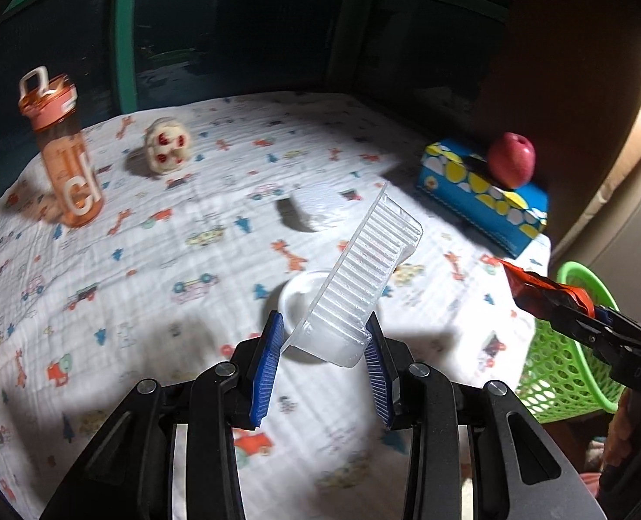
The image puts the point at (142, 176) at a depth of 35.3 centimeters.
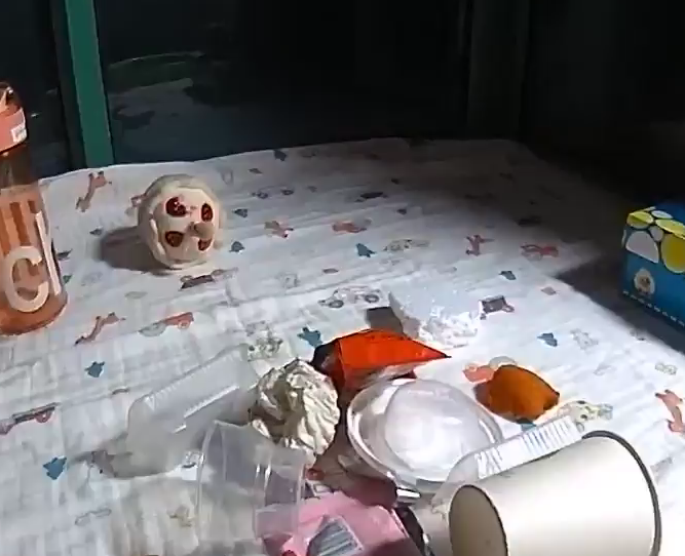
The image puts the point at (292, 139) at a depth of 86.6 centimeters.
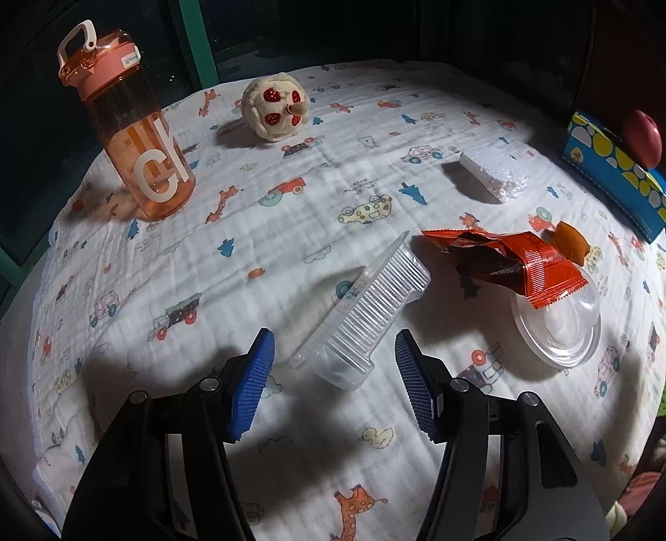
The image puts the point at (168, 209) at a depth of 22.6 centimeters.
